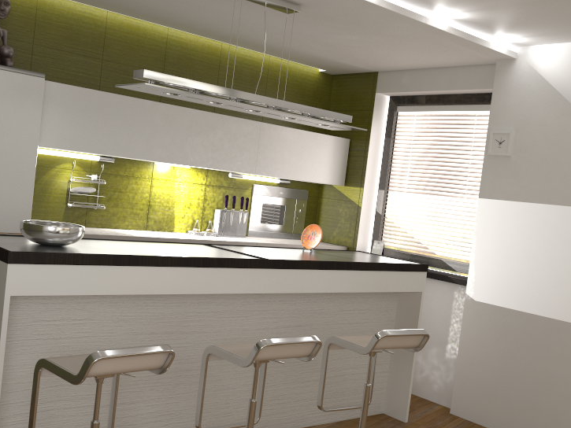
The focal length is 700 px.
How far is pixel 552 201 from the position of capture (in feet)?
15.8

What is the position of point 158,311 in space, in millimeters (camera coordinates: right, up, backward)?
(-686, -526, -3752)

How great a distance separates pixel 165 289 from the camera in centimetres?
353

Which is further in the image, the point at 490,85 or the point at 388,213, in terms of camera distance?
the point at 388,213

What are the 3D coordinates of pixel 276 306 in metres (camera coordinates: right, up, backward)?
(-0.05, -0.57, -4.31)

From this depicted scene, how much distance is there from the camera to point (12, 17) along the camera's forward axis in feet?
15.2

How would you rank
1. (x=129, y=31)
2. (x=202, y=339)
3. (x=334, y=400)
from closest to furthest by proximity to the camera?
(x=202, y=339) < (x=334, y=400) < (x=129, y=31)

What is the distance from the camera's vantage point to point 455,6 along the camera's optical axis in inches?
168

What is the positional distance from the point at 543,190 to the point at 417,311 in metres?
1.20

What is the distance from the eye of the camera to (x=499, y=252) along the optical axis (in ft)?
16.7

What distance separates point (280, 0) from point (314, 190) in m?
2.69

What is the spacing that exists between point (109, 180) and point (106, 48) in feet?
3.20

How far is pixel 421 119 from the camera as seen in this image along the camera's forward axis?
20.0ft

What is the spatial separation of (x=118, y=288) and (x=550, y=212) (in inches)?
119

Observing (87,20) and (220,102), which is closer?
(220,102)

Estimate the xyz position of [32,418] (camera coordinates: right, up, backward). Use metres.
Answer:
(-1.05, -0.85, -2.85)

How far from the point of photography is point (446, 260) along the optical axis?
576 cm

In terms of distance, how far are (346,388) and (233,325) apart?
1.15m

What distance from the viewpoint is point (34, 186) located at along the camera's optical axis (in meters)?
4.86

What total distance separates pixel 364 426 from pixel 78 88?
284cm

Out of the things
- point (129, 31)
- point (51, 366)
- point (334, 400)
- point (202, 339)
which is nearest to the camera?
point (51, 366)

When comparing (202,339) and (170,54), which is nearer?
(202,339)

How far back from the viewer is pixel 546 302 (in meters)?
4.81
